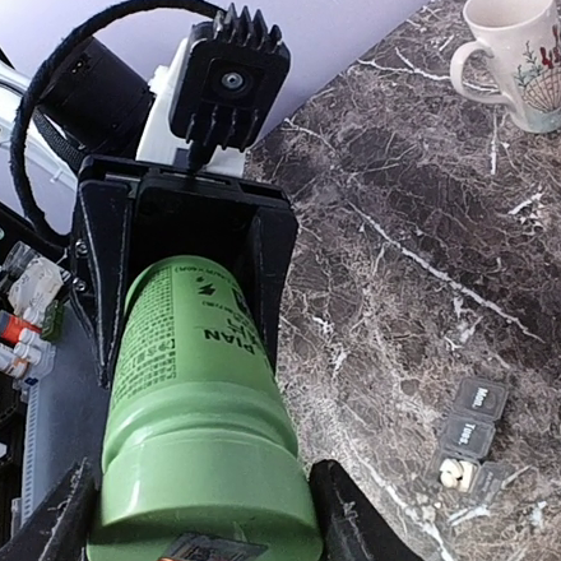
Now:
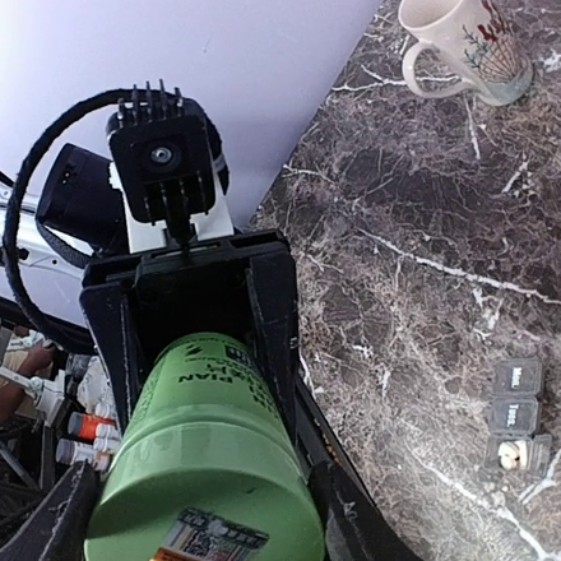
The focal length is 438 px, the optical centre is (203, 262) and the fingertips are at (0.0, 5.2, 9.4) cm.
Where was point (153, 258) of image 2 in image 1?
[161, 173]
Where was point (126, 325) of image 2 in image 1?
[127, 232]
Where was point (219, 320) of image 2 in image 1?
[205, 253]
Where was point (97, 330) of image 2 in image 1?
[94, 229]
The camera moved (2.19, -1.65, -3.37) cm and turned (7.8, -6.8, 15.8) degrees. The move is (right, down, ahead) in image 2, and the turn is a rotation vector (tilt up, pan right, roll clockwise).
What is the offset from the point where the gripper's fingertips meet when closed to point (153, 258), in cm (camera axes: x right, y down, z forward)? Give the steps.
Match in image 1: (161, 173)
Lens distortion: small
Without the rotation = (161, 173) rotated by (-7.8, 6.8, -15.8) degrees = (199, 241)
Parallax in x = 199 - 153 = 46 px
Pixels from centre = 199 - 203 = -4 px
Depth = (focal length * move right - pixels from centre * move ahead) / parallax = (438 * 2.19 - (-4) * (-3.37)) / 46 = (959.22 - 13.48) / 46 = 945.74 / 46 = 20.6 cm
Right of the camera = (x - centre x) * depth / focal length = (153 - 203) * 20.6 / 438 = -2.4 cm
Down from the camera = (y - centre y) * depth / focal length = (258 - 262) * 20.6 / 438 = -0.2 cm
Offset = (right, down, depth) - fingertips = (-2.4, -0.2, 20.6) - (0.0, 5.2, 9.4) = (-2.4, -5.4, 11.2) cm
Is that point where the fingertips would close? no
